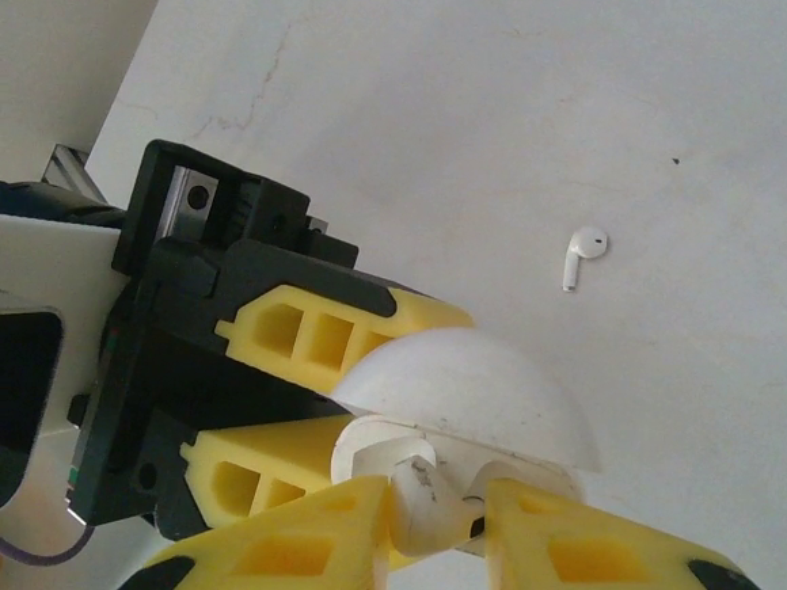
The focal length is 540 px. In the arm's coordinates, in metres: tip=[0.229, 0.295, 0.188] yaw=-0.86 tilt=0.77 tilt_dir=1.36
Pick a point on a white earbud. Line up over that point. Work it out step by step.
White earbud: at (589, 243)
Where the gripper would land: (439, 501)
Error right in the picture ~ -0.015 m (measured parallel to the ground, though from here the point appears right of the landing spot)
Error up in the picture ~ 0.085 m
Picture right, in the arm's axes = (cos(yaw), sin(yaw)) = (cos(-0.86), sin(-0.86)) = (0.652, -0.758)
Picture up, in the arm's axes = (-sin(yaw), cos(yaw)) = (0.758, 0.652)
Move = error right * picture right + error up * picture up = -0.015 * (0.652, -0.758) + 0.085 * (0.758, 0.652) = (0.055, 0.067) m
Target = tip + move = (0.229, 0.295) + (0.055, 0.067) = (0.284, 0.362) m
Distance to move = sqrt(0.055**2 + 0.067**2) = 0.087 m
Lined up already (within 0.02 m)? 0.087 >= 0.02, so no
